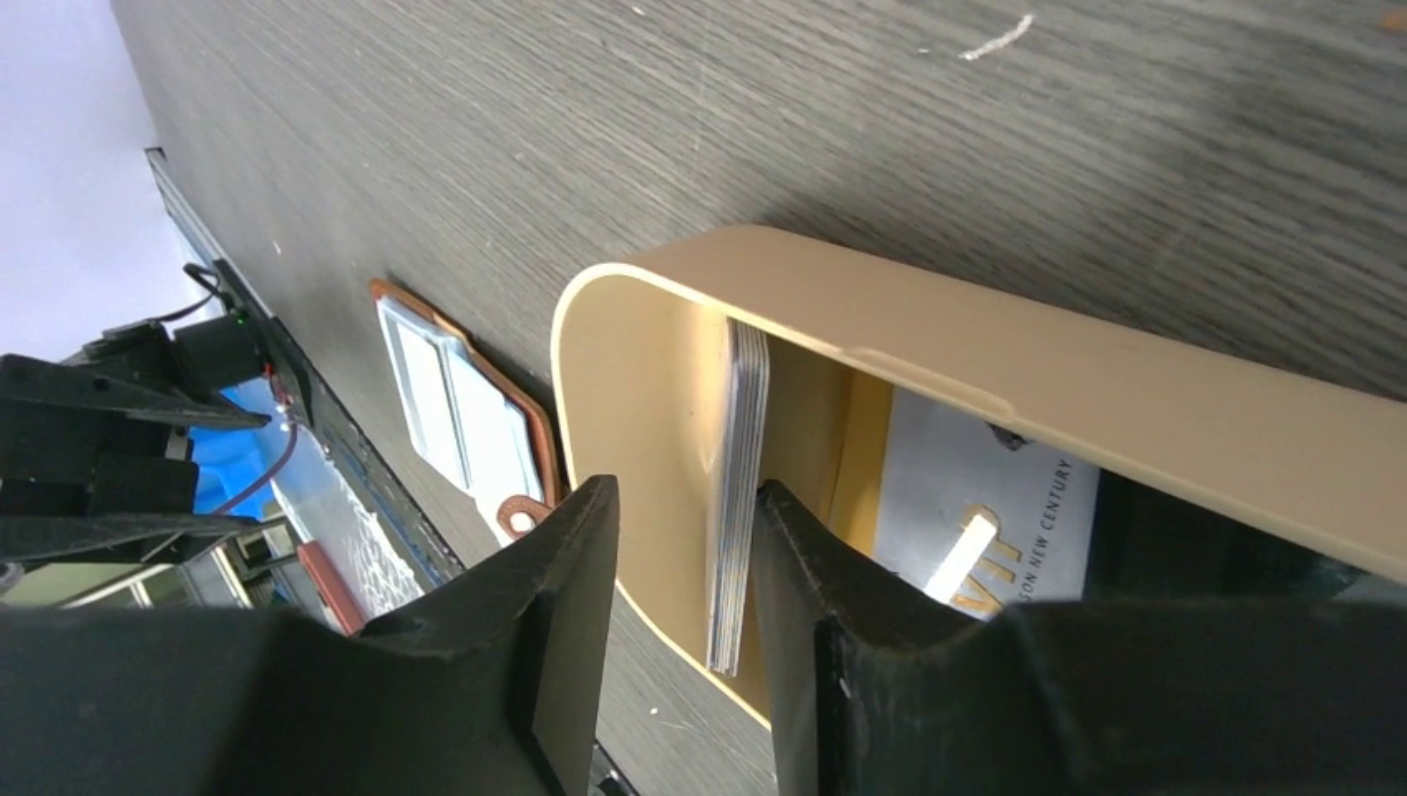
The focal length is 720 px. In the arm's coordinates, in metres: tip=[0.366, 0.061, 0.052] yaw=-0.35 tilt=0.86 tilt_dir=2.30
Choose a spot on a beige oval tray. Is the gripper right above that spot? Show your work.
Beige oval tray: at (1273, 446)
Spot straight below the gripper: (809, 419)
Error right in the picture ≈ 0.086 m
Error up in the picture ≈ 0.045 m (as if seen from straight overhead; perspective puts the point's pixel below the landing spot)
Picture right, in the arm's axes = (cos(yaw), sin(yaw)) = (cos(-0.35), sin(-0.35)) = (0.939, -0.343)
Picture up, in the arm's axes = (-sin(yaw), cos(yaw)) = (0.343, 0.939)
Move = error right × picture right + error up × picture up = 0.086 × (0.939, -0.343) + 0.045 × (0.343, 0.939) = (0.096, 0.013) m
Goal = tip + move = (0.366, 0.061) + (0.096, 0.013) = (0.462, 0.074) m
Distance to move = √(0.096² + 0.013²) = 0.097 m
Lined up (within 0.02 m)? 0.097 ≥ 0.02, so no
